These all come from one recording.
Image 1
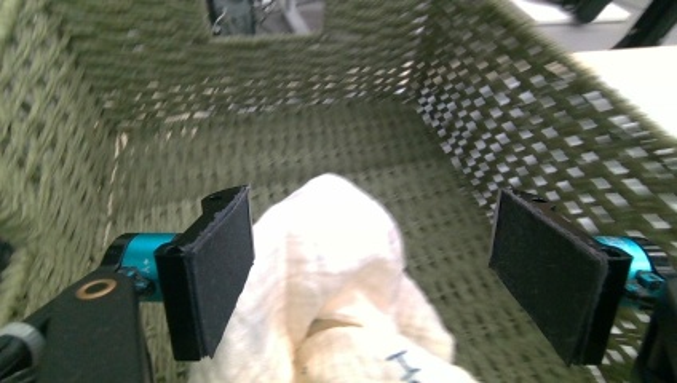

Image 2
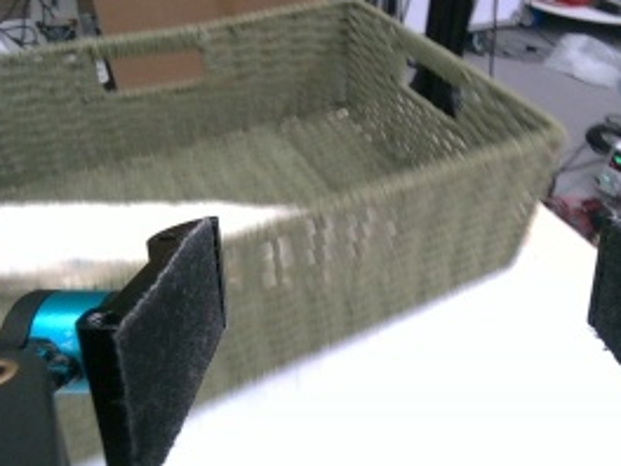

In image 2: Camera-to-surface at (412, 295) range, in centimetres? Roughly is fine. 33
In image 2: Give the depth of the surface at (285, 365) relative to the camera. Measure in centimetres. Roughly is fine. 31
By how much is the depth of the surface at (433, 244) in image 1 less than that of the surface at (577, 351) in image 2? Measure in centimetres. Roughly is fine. 9
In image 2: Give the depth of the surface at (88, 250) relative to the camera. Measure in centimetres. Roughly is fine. 38
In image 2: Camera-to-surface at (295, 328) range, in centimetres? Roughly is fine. 29
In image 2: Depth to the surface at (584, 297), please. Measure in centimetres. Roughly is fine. 35
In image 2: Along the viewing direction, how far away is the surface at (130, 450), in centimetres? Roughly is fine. 7
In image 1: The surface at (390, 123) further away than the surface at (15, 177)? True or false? true
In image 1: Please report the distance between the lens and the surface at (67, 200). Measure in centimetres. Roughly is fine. 17
